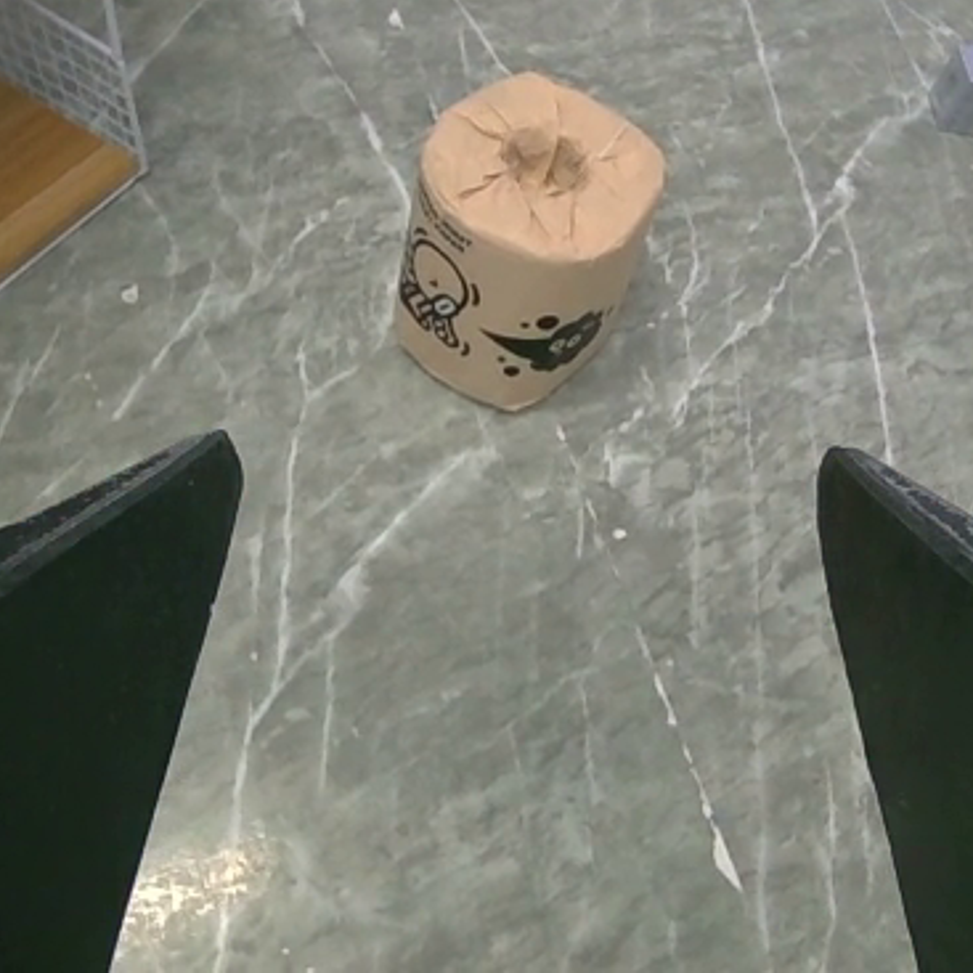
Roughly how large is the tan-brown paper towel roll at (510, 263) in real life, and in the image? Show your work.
True span ≈ 14.6 cm
Edges: (467, 393), (569, 89)
Apparent span = √((569 - 467)² + (393 - 89)²) = 321 px
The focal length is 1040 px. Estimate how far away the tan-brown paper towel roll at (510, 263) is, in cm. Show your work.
Depth = focal length · true span / apparent span = 1040 · 14.6 / 321 = 47.3 cm
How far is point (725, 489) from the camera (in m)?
0.497
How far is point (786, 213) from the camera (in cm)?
61.2
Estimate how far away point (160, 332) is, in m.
0.486
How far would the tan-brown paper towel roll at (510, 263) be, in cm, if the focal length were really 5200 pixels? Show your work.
Depth = focal length · true span / apparent span = 5200 · 14.6 / 321 = 236.5 cm
